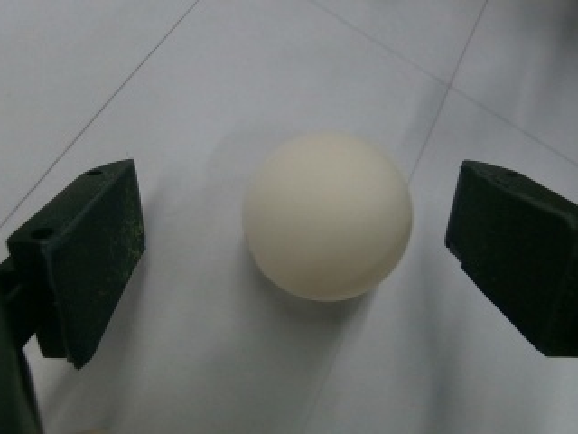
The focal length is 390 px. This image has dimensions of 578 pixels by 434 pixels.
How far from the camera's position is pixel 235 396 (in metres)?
0.097

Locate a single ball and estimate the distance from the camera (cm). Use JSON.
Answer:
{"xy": [327, 216], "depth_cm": 7.8}

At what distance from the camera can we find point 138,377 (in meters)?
0.093

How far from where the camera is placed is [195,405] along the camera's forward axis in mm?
94

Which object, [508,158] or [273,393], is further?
[508,158]

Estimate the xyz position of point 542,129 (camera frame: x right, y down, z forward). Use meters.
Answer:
(0.098, -0.034, 0.155)

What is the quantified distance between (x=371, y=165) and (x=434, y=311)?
0.059 m

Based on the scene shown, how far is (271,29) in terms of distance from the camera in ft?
0.449

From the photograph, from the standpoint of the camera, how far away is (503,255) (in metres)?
0.086

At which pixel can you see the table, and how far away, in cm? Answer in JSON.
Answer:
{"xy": [69, 82], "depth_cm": 11.1}

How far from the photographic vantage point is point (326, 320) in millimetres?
110

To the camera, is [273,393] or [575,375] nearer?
[273,393]

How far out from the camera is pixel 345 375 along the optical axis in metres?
0.106

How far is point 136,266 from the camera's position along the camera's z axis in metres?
0.101

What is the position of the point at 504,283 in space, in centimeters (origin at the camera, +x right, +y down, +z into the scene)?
(4.6, 1.4, 8.6)

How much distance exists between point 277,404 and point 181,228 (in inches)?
2.06

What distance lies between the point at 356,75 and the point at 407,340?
0.297ft

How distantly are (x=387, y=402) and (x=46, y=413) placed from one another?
85mm

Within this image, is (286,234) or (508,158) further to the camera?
(508,158)
